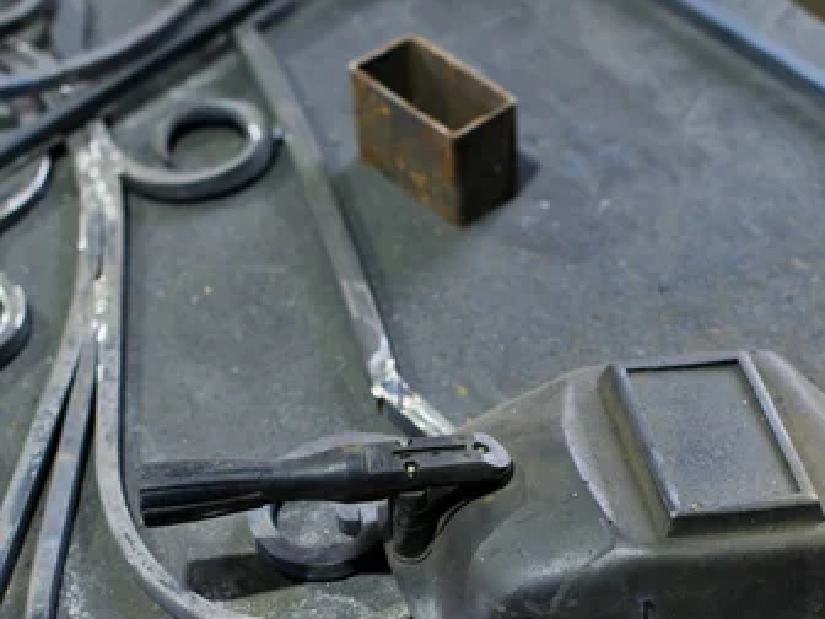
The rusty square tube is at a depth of 101.8cm.
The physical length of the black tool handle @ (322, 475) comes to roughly 13.6cm.
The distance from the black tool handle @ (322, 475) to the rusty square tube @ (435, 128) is 24.9cm.
